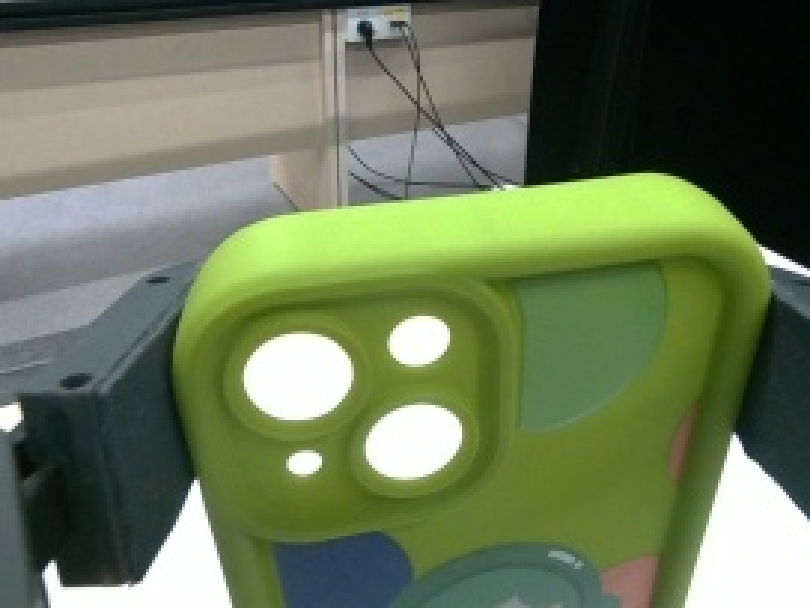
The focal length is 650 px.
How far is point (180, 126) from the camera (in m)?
1.537
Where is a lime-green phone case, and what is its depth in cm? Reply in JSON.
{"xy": [463, 362], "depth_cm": 8.2}
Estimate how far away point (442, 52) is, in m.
1.726
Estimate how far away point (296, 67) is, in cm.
159.1
